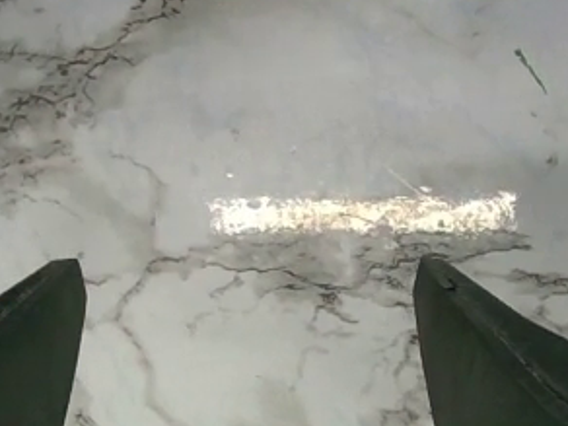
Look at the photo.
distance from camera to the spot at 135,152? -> 26.8 cm, roughly.
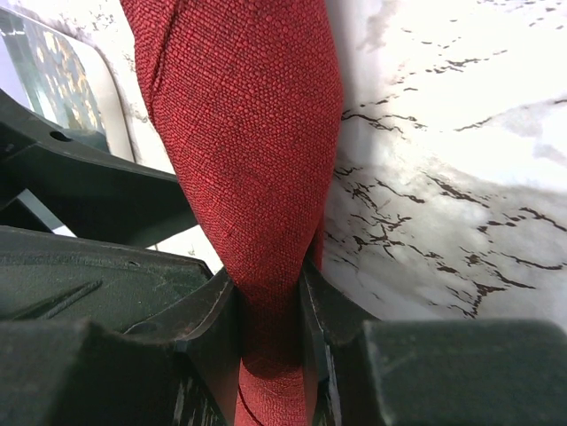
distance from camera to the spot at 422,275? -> 10.7 cm, roughly.
